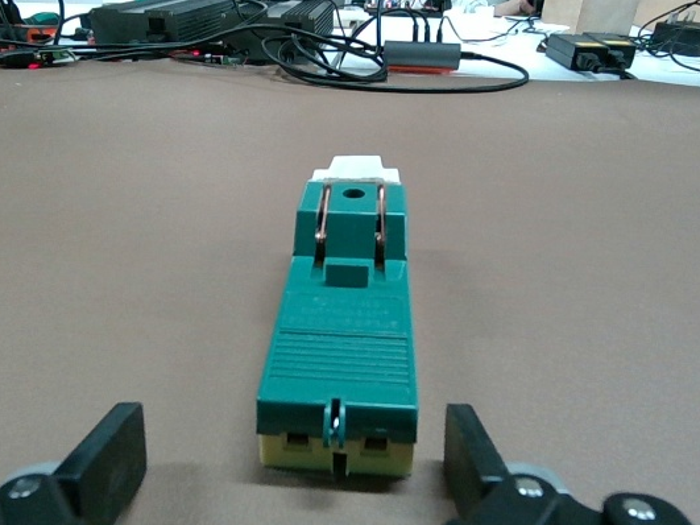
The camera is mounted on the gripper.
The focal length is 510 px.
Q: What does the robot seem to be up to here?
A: It seems to be approaching the object in front of its open gripper, perhaps to grasp or operate it.
Q: Looking at the picture, what's the actual width of the switch seen at (342, 334)?
A: 4.2 cm
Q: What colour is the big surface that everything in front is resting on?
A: It is a brownish grey.
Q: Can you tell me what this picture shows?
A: A teal-green knife switch with a cream base sits on a brownish-grey surface between two black gripper fingers, with black cables and electronic boxes in the background.
